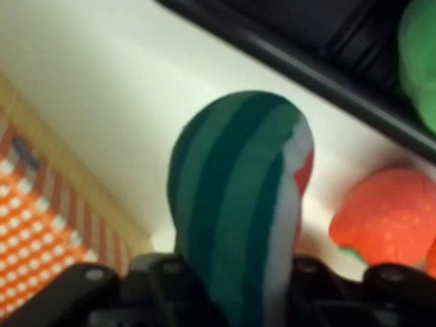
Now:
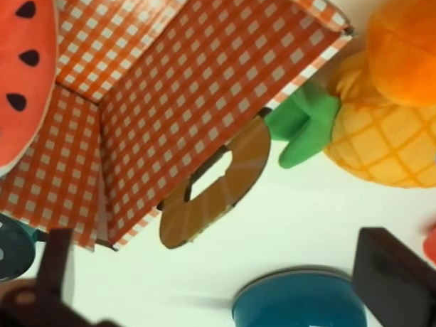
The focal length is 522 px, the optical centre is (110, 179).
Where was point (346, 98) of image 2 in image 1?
out of view
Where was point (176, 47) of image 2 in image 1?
hidden
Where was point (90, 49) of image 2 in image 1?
[6, 275]
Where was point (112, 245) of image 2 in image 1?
out of view
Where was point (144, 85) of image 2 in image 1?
out of view
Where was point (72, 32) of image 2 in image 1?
out of view
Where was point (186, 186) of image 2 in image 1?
out of view
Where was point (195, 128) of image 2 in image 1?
out of view
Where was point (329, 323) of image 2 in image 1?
out of view
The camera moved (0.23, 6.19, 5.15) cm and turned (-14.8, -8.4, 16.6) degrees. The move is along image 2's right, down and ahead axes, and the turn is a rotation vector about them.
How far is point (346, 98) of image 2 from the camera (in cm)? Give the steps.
In image 1: out of view, so can't triangulate
Depth ≈ 27.9 cm
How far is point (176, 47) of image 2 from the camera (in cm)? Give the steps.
In image 1: hidden, so can't triangulate
Depth ≈ 29.2 cm
